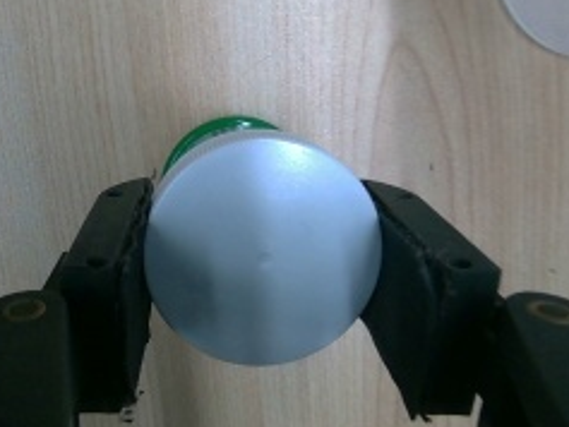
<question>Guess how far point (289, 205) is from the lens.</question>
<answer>8.5 cm</answer>
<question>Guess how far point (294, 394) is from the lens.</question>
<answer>16.1 cm</answer>
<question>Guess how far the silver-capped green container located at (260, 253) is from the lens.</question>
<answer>8.5 cm</answer>
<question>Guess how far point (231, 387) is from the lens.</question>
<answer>15.7 cm</answer>
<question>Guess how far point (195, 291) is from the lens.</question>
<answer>8.5 cm</answer>
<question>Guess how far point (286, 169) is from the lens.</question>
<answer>8.4 cm</answer>
